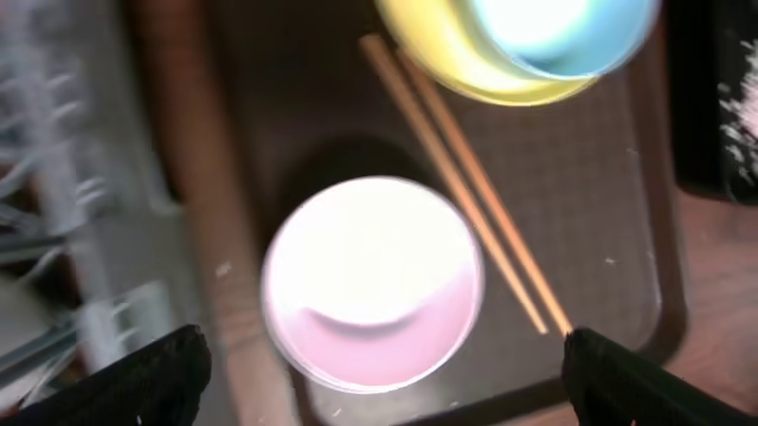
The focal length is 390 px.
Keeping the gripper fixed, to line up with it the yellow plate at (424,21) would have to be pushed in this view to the left.
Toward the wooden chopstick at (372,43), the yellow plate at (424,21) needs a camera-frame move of 3.4 centimeters left, 1.3 centimeters down and 0.2 centimeters forward.
